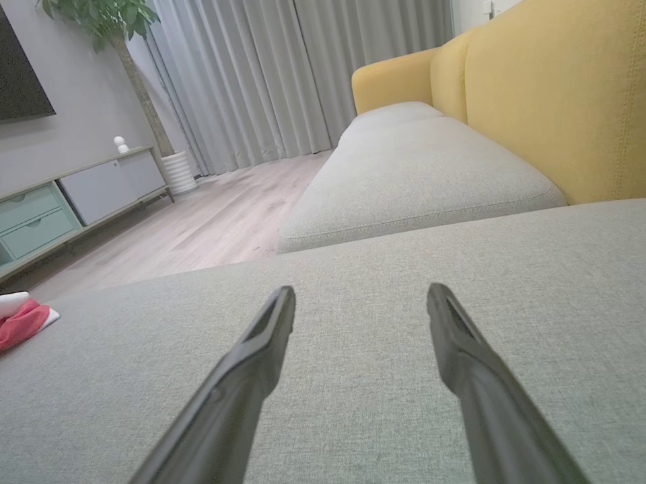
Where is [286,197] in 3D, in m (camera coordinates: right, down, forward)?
(-0.241, -0.291, 2.289)

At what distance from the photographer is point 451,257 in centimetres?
33.4

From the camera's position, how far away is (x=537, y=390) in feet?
0.578

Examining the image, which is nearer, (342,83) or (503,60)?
(503,60)

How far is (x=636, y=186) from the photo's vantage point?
0.457 m

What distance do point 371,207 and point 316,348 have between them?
416 millimetres

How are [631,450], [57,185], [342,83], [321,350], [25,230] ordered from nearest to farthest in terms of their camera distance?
[631,450] → [321,350] → [25,230] → [57,185] → [342,83]

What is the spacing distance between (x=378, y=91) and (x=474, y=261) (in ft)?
8.740

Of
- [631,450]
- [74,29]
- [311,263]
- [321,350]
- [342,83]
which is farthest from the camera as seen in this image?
[342,83]

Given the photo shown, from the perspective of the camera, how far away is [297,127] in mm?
3743

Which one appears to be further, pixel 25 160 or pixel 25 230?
pixel 25 160

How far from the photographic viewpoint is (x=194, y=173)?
405.9 centimetres

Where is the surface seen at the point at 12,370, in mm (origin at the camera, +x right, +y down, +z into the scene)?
(-339, 141, 370)

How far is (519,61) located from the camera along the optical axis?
0.766 metres

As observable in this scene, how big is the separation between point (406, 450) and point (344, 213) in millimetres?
506

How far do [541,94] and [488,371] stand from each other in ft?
2.590

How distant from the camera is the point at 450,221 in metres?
0.572

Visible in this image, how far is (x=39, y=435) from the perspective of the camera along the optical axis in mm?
261

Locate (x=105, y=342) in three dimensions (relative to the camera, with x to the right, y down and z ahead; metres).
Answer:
(-0.232, 0.108, 0.366)

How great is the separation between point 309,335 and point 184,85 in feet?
13.431

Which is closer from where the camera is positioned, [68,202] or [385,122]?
[385,122]

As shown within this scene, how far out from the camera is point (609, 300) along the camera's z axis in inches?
8.73

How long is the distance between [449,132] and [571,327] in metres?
0.932
